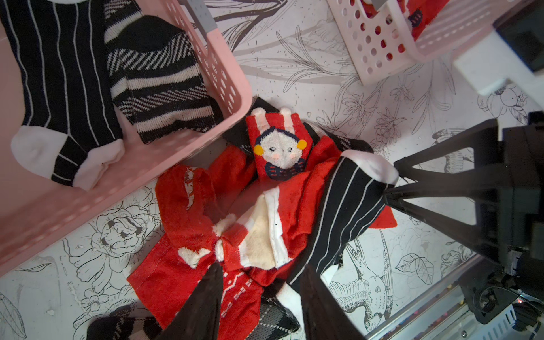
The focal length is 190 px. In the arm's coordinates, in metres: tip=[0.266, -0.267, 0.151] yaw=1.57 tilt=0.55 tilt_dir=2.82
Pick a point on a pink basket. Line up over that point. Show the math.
Pink basket: pixel (44, 208)
Spot straight below the gripper: (247, 232)
Error right in the image ~ -0.201 m
Error up in the image ~ 0.017 m
Image right, in the arm's axes = (cos(yaw), sin(yaw)) = (cos(1.57), sin(1.57)) = (0.001, 1.000)
Image up, in the arm's axes = (-sin(yaw), cos(yaw)) = (-1.000, 0.001)
Move = error right * image right + error up * image up = -0.201 * (0.001, 1.000) + 0.017 * (-1.000, 0.001) = (-0.017, -0.201) m
New position = tip + move = (0.266, -0.267) + (-0.017, -0.201) = (0.249, -0.468) m
Distance to move = sqrt((-0.017)**2 + (-0.201)**2) = 0.202 m
Lined up before moving (within 0.02 m)? 0.202 >= 0.02, so no
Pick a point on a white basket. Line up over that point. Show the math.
White basket: pixel (384, 50)
Spot straight below the gripper: (247, 232)
Error right in the image ~ 0.151 m
Error up in the image ~ 0.175 m
Image right, in the arm's axes = (cos(yaw), sin(yaw)) = (cos(1.57), sin(1.57)) = (0.001, 1.000)
Image up, in the arm's axes = (-sin(yaw), cos(yaw)) = (-1.000, 0.001)
Move = error right * image right + error up * image up = 0.151 * (0.001, 1.000) + 0.175 * (-1.000, 0.001) = (-0.175, 0.151) m
New position = tip + move = (0.266, -0.267) + (-0.175, 0.151) = (0.091, -0.116) m
Distance to move = sqrt((-0.175)**2 + 0.151**2) = 0.231 m
Lined up before moving (within 0.02 m)? 0.231 >= 0.02, so no
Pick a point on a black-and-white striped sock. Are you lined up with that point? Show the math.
Black-and-white striped sock: pixel (67, 142)
Spot straight below the gripper: (247, 232)
Error right in the image ~ -0.173 m
Error up in the image ~ 0.079 m
Image right, in the arm's axes = (cos(yaw), sin(yaw)) = (cos(1.57), sin(1.57)) = (0.001, 1.000)
Image up, in the arm's axes = (-sin(yaw), cos(yaw)) = (-1.000, 0.001)
Move = error right * image right + error up * image up = -0.173 * (0.001, 1.000) + 0.079 * (-1.000, 0.001) = (-0.079, -0.173) m
New position = tip + move = (0.266, -0.267) + (-0.079, -0.173) = (0.187, -0.440) m
Distance to move = sqrt((-0.079)**2 + (-0.173)**2) = 0.190 m
Lined up (within 0.02 m)? 0.190 >= 0.02, so no
